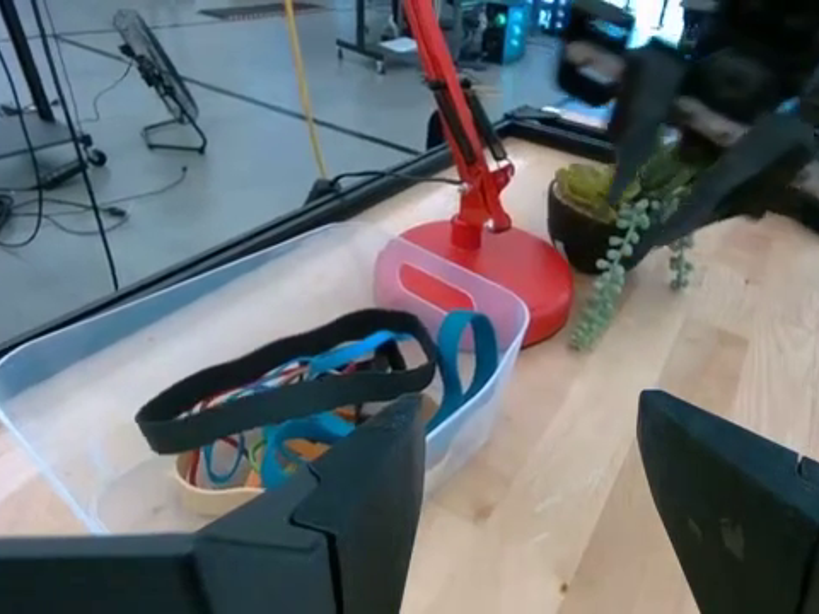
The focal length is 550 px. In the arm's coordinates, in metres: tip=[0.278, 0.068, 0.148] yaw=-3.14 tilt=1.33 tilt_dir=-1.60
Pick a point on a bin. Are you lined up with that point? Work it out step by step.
Bin: pixel (46, 427)
Spot straight below the gripper: below the image
Gap right in the image ≈ -0.216 m
Gap up in the image ≈ 0.123 m
Image right, in the arm's axes = (cos(yaw), sin(yaw)) = (cos(-3.14), sin(-3.14)) = (-1.000, -0.002)
Image up, in the arm's axes = (-sin(yaw), cos(yaw)) = (0.002, -1.000)
Move = gap right · image right + gap up · image up = -0.216 · (-1.000, -0.002) + 0.123 · (0.002, -1.000) = (0.216, -0.123) m
Target = tip + move = (0.278, 0.068) + (0.216, -0.123) = (0.494, -0.055) m
Length of the move = √(0.216² + (-0.123)²) = 0.249 m
Lined up (within 0.02 m)? 0.249 ≥ 0.02, so no
